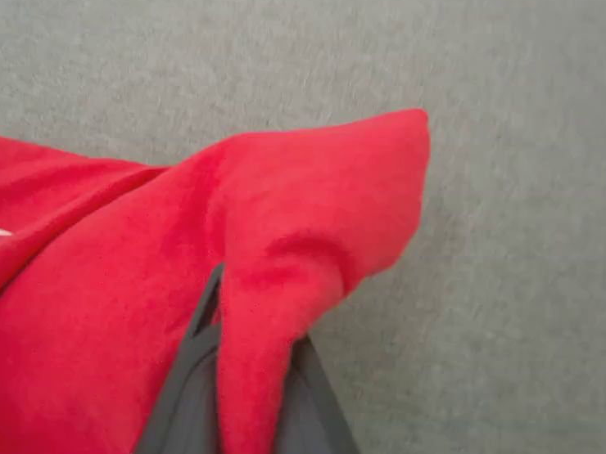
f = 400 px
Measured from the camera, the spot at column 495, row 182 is 214 mm away.
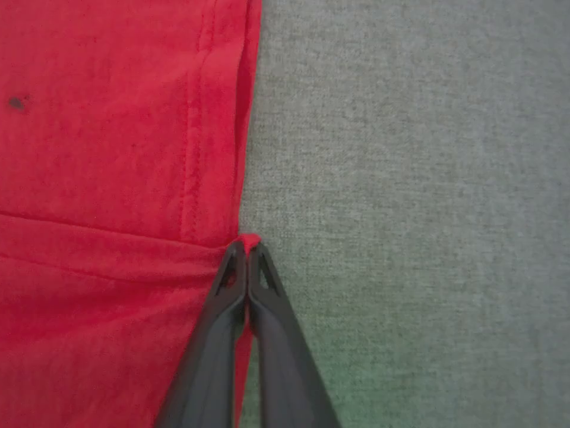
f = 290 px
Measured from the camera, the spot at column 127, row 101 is 96 mm away.
